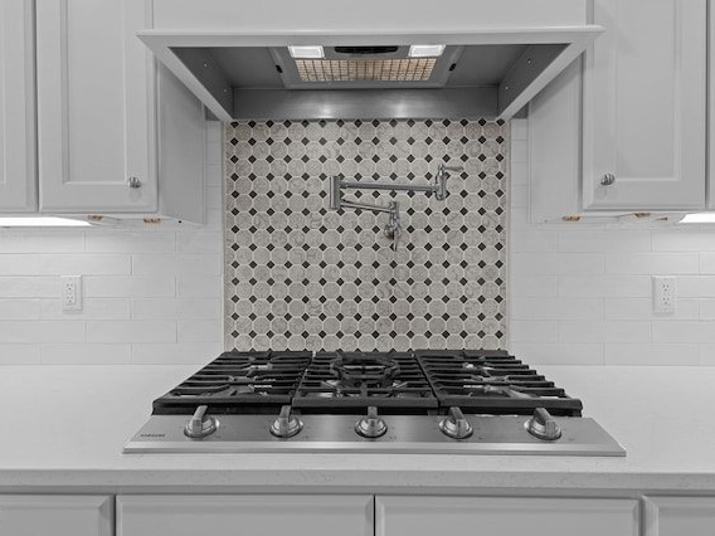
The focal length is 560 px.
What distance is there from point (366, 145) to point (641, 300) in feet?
3.36

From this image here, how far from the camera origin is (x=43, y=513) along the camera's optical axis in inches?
40.0

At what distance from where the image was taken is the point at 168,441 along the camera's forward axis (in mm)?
1076

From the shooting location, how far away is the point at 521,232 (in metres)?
1.83

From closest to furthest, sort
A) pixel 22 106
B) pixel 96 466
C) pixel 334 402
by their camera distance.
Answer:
pixel 96 466
pixel 334 402
pixel 22 106

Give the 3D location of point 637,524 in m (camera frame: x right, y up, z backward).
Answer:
(0.51, -0.46, -1.01)

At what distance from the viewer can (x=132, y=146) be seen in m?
1.42

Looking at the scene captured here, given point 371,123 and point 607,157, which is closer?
point 607,157

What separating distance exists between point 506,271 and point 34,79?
1.47 meters

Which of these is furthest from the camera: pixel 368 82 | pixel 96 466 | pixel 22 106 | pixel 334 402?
pixel 368 82

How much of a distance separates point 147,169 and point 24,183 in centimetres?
32

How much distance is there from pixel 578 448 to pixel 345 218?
1051mm

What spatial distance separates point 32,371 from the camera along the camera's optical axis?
1.76 meters

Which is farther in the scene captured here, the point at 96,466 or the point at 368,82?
the point at 368,82

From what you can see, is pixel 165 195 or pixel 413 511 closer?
pixel 413 511

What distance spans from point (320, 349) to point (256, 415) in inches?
26.4

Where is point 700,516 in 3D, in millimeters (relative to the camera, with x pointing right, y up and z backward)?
(613, -444, -1004)

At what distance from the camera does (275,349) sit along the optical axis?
73.0 inches

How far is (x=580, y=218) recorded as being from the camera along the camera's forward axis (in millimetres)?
1725

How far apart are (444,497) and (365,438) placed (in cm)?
18

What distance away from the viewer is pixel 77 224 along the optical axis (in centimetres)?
174

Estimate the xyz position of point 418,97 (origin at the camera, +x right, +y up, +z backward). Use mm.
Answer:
(197, 550, -1806)

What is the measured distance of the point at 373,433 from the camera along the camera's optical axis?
3.54ft
